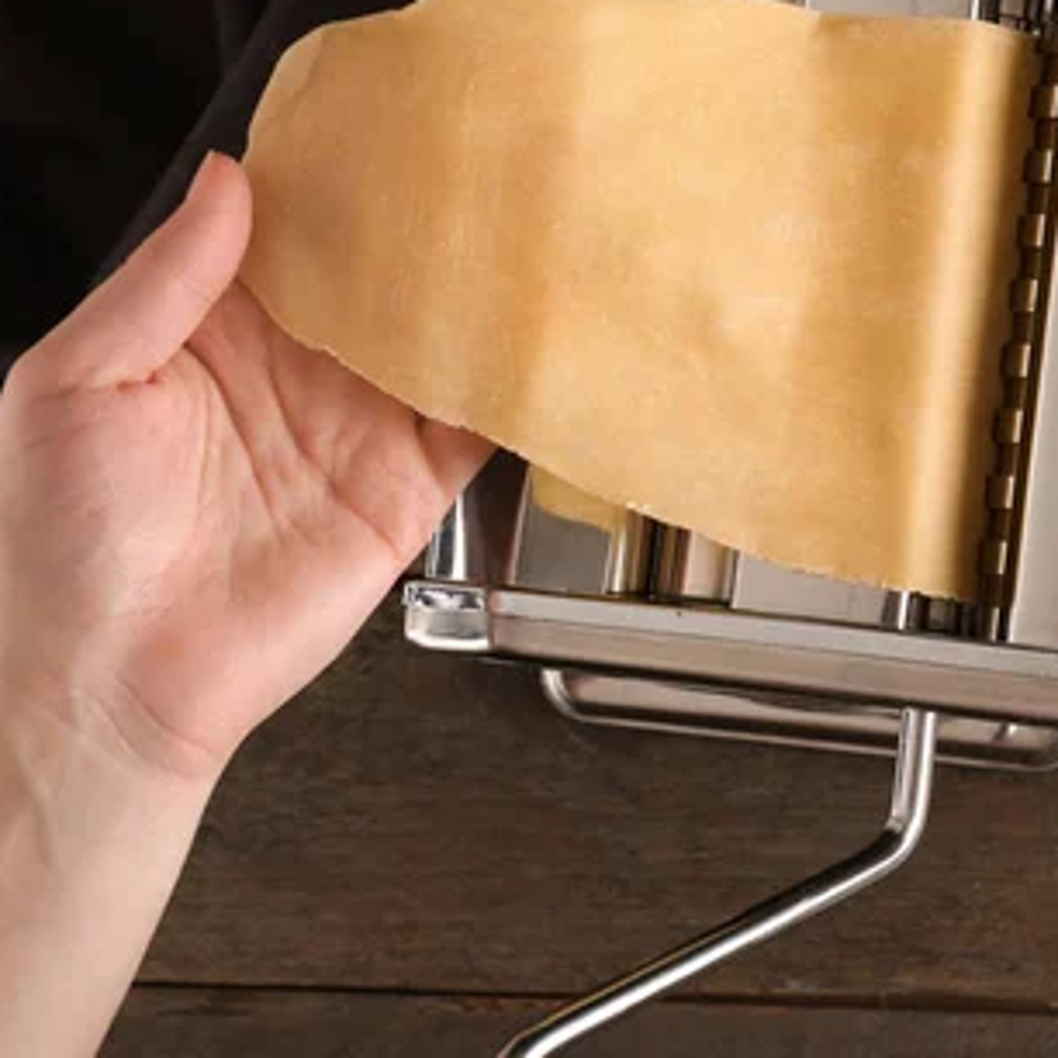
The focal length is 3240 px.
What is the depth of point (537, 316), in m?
0.73
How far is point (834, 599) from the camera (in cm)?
73.5
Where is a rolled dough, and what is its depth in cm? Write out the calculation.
Pixel: (672, 254)
Edge pixels: (257, 122), (997, 350)
Size in pixels = √((997 − 257)² + (350 − 122)²) = 774 px
True size ≈ 17.5 cm
Depth = focal length × true size ÷ size in pixels = 3240 × 17.5 ÷ 774 = 73.3 cm
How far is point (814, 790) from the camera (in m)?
0.91
